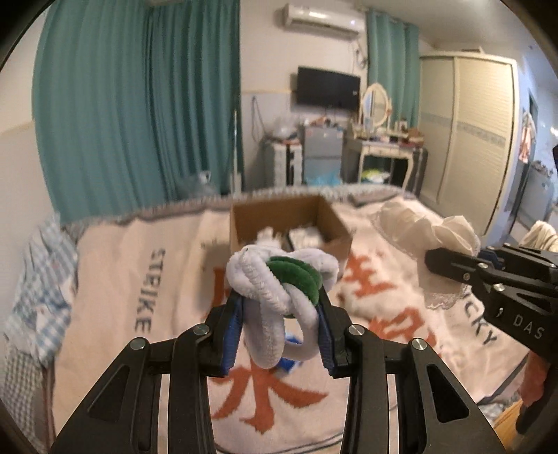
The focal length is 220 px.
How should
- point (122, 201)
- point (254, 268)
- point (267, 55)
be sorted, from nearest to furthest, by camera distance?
point (254, 268) < point (122, 201) < point (267, 55)

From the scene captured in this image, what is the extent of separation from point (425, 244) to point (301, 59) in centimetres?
235.1

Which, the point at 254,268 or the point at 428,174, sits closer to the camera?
the point at 254,268

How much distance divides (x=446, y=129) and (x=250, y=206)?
8.672 ft

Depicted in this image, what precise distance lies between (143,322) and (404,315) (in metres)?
0.500

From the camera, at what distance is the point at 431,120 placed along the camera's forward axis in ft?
6.180

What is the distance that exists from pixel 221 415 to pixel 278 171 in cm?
183.7

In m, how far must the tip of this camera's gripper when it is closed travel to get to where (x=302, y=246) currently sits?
0.303

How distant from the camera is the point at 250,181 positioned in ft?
7.475

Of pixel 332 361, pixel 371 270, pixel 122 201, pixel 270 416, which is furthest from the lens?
pixel 122 201

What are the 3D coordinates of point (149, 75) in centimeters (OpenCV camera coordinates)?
(-120.6, -151.6, 135.3)

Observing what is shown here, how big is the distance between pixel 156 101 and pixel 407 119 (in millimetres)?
2881

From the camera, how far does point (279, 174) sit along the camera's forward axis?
73.98 inches

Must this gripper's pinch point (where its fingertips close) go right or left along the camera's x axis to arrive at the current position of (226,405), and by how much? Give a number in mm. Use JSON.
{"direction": "left", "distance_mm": 72}

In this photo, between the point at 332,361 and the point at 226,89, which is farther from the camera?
the point at 226,89

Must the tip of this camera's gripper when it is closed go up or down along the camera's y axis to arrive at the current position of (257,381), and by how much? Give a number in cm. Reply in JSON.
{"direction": "down", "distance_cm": 18.7}

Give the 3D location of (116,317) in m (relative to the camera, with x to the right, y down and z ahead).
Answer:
(-0.337, 0.175, 0.335)

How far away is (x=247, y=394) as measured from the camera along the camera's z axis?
25.2cm

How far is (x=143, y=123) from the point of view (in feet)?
4.821

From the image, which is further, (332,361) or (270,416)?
(270,416)

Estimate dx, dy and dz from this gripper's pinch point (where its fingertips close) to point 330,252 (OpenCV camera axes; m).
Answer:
(0.094, -0.004, 0.234)

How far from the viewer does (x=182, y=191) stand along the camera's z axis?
2.028m

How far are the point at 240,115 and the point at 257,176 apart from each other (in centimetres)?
69.0

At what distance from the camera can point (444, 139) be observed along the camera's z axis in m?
1.776

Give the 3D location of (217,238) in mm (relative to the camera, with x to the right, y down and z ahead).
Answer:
(-153, 10, 539)

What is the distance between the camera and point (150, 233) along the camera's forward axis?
1.792 feet

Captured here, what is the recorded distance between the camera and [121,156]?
114.0 centimetres
